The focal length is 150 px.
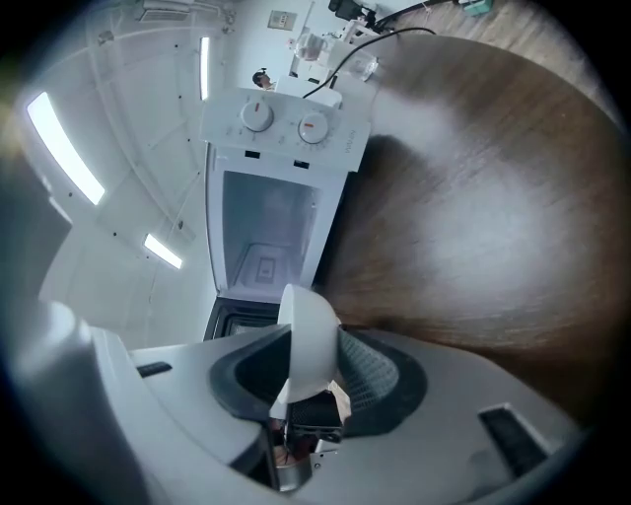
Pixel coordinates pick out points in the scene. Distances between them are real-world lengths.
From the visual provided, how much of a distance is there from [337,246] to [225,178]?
0.236 meters

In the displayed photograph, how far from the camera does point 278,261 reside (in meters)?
0.528

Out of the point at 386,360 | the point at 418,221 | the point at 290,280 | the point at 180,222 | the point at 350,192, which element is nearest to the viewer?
the point at 386,360

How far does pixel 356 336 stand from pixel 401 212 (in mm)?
123

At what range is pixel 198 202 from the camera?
3.322 meters

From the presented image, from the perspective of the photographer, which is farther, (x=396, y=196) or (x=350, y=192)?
(x=350, y=192)

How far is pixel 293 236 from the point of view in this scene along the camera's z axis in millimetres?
572

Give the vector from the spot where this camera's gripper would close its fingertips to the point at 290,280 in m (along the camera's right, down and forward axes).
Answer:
(-0.072, 0.036, 0.325)

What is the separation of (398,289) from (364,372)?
8.4 centimetres

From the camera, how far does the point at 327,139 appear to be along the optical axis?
0.176 metres

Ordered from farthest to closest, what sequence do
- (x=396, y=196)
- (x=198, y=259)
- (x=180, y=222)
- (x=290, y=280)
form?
(x=198, y=259)
(x=180, y=222)
(x=290, y=280)
(x=396, y=196)

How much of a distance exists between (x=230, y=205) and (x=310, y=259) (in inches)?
7.72

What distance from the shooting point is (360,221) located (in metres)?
0.216

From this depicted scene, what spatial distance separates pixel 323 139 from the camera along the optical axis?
0.176 metres

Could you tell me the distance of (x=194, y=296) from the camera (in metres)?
2.890

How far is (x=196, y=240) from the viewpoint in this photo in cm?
339.4

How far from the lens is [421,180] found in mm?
114

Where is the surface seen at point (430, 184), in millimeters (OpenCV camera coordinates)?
(98, -57, 104)

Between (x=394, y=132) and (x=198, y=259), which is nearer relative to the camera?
(x=394, y=132)

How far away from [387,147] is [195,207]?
4.634 m

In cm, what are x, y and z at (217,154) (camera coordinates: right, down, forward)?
(-15.5, -15.0, 18.2)

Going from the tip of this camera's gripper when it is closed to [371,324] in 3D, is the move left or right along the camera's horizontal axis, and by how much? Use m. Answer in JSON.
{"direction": "right", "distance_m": 0.070}

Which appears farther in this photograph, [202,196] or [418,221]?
[202,196]

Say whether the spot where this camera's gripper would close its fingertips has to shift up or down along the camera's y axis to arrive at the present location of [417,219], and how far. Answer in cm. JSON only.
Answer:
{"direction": "up", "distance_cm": 8.1}

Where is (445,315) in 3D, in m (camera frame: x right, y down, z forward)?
(0.090, 0.045, 0.081)

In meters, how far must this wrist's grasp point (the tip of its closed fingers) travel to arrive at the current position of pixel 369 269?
0.107

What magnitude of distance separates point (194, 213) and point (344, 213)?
4.534 meters
